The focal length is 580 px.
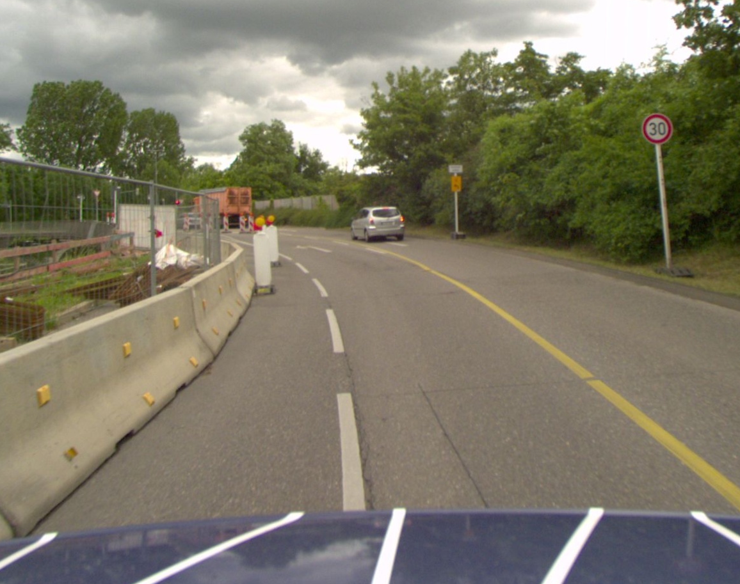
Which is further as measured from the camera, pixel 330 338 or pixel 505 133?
pixel 505 133

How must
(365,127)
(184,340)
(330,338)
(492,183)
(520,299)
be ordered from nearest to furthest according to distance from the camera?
(184,340) → (330,338) → (520,299) → (492,183) → (365,127)

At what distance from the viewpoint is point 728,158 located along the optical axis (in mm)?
10077

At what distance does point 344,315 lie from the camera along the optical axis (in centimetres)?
971

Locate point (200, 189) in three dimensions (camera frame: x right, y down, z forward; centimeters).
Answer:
(-1957, -1207, 6822)

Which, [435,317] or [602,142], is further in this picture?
[602,142]

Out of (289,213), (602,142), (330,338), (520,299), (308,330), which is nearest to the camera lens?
(330,338)

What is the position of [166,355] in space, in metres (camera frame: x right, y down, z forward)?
(-1.89, 0.57, 5.71)

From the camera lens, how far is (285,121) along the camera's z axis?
77.7 meters

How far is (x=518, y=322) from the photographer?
8.37 meters

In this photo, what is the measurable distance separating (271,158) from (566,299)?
69.5 meters

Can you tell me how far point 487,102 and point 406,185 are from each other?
7.38m

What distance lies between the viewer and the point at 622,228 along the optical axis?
1283 cm

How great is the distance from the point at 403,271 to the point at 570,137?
7.15 metres

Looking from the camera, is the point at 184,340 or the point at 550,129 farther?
the point at 550,129

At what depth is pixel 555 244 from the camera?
18.3 metres

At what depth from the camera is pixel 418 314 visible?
9222mm

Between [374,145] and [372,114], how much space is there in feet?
20.2

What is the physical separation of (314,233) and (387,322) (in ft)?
94.7

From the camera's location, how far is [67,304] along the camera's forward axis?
34.2ft

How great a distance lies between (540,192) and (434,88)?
2158 centimetres

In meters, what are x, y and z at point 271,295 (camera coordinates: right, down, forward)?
(-1.90, 0.02, 11.80)

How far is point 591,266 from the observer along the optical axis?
13248 millimetres
